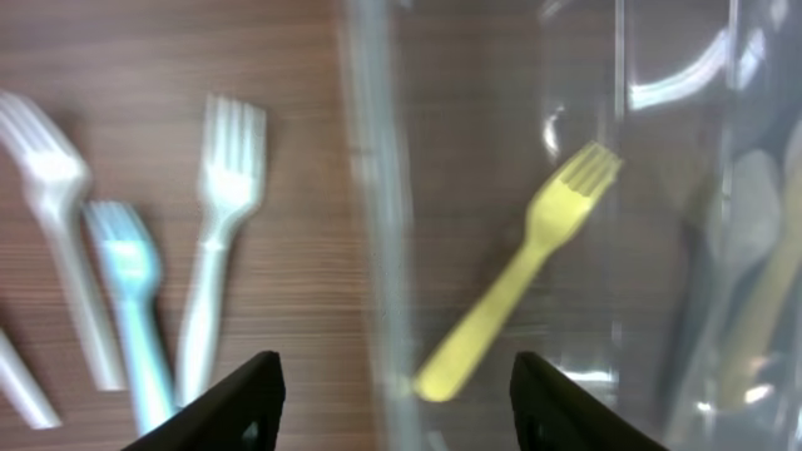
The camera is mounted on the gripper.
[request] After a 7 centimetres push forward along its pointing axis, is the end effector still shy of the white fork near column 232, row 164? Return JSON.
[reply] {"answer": true}
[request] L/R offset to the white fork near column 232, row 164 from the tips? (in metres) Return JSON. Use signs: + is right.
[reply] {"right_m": -0.087}
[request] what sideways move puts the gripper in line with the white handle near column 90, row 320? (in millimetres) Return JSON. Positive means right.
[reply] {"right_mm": -176}
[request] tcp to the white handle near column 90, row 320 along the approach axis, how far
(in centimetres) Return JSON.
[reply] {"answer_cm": 11.0}
